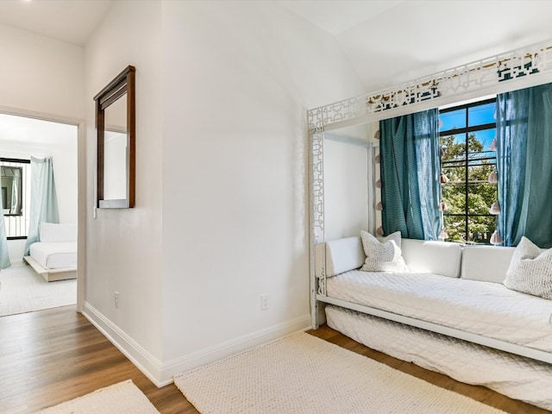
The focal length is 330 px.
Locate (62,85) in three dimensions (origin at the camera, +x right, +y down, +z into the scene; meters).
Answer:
(-2.21, -1.25, 3.42)

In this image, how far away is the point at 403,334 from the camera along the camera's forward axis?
2.52 m

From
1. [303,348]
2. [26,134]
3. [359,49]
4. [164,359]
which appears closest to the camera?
[164,359]

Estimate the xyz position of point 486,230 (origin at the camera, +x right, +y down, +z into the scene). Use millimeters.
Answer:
(2094, 236, 3289)

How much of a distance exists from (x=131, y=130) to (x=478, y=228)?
3.34 m

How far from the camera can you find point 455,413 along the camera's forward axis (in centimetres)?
182

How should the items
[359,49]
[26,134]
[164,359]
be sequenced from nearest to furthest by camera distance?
[164,359] → [359,49] → [26,134]

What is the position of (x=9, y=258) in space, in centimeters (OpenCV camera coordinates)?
(-515, 99, 636)

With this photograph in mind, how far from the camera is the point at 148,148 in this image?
2297 mm

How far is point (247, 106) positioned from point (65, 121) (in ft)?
6.94

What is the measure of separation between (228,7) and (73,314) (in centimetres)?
342

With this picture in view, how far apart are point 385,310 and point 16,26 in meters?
4.18

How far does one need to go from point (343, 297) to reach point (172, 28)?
8.11 ft

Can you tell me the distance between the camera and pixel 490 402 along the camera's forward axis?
1938mm

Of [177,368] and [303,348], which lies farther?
[303,348]

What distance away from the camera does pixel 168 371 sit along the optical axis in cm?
215

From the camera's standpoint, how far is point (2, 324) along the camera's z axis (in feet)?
10.7

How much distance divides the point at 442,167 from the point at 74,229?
6816mm

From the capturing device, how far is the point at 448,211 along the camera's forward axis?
3.54 meters

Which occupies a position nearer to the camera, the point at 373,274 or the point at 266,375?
the point at 266,375

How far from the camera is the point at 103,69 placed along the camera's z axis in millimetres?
3076

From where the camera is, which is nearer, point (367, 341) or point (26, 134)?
point (367, 341)

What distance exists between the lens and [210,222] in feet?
7.83
